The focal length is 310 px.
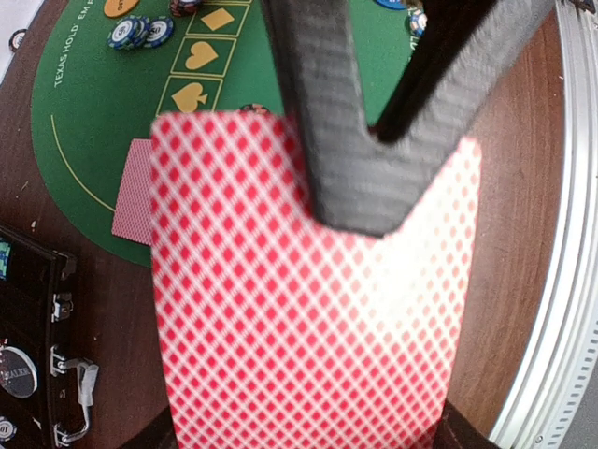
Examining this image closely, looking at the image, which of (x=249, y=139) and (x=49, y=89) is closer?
(x=249, y=139)

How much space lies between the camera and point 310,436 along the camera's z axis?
0.06 metres

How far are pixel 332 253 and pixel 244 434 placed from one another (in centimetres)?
4.7

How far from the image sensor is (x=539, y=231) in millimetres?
248

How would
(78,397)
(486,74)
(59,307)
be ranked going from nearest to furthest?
(486,74)
(59,307)
(78,397)

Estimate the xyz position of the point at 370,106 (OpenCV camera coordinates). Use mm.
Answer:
(54, -108, 248)

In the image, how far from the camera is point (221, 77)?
0.816 ft

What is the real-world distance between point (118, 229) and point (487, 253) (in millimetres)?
328

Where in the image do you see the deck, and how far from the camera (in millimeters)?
(308,309), 55 millimeters

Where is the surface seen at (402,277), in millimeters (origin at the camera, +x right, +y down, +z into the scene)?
(18, 8, 56)

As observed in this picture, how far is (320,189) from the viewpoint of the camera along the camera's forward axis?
0.05 m

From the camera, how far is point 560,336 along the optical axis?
0.24 m

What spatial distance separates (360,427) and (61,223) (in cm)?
32.5

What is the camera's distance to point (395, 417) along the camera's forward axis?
6.1 centimetres

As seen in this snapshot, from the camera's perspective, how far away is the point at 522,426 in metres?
0.24

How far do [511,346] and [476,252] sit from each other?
0.343ft

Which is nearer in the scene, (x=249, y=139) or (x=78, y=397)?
(x=249, y=139)

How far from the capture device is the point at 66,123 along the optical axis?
0.25 m
